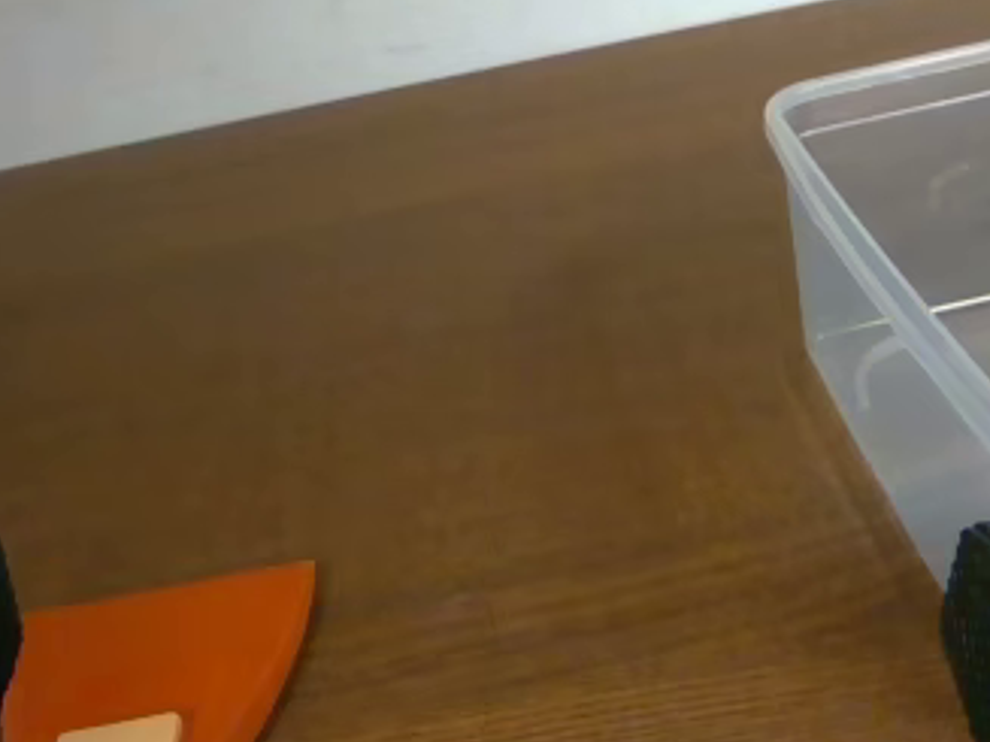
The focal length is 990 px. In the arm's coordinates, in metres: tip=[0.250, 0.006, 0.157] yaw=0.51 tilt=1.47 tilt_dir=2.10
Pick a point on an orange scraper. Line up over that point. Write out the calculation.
Orange scraper: at (186, 649)
Going straight down, the gripper lands: below the image
Offset right in the image ≈ -0.118 m
Offset up in the image ≈ 0.114 m
Image right, in the arm's axes = (cos(yaw), sin(yaw)) = (cos(0.51), sin(0.51)) = (0.873, 0.488)
Image up, in the arm's axes = (-sin(yaw), cos(yaw)) = (-0.488, 0.873)
Move = offset right * image right + offset up * image up = -0.118 * (0.873, 0.488) + 0.114 * (-0.488, 0.873) = (-0.159, 0.042) m
Goal = tip + move = (0.250, 0.006) + (-0.159, 0.042) = (0.091, 0.048) m
Length of the move = sqrt((-0.159)^2 + 0.042^2) = 0.164 m
Lined up already (within 0.02 m)? 0.164 >= 0.02, so no
